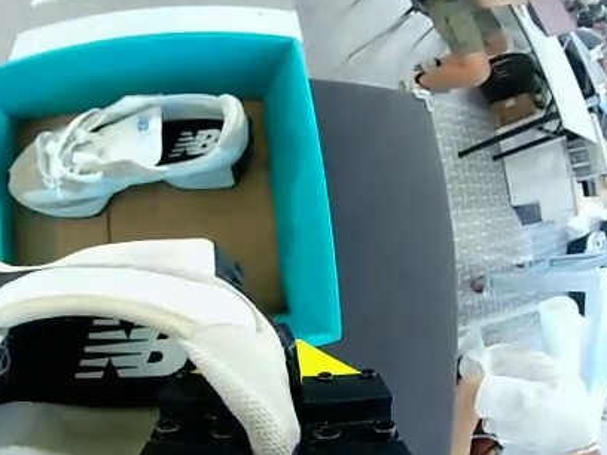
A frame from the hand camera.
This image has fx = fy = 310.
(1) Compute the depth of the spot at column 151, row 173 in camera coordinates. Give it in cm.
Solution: 25.4 cm
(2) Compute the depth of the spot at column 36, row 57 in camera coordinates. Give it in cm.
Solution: 18.3 cm
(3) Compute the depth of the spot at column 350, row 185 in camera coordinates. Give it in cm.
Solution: 44.6 cm
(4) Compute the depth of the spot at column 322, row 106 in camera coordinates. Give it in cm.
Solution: 44.4 cm
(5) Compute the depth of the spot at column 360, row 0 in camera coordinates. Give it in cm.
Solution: 153.7 cm
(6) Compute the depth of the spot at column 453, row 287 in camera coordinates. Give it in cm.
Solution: 50.0 cm
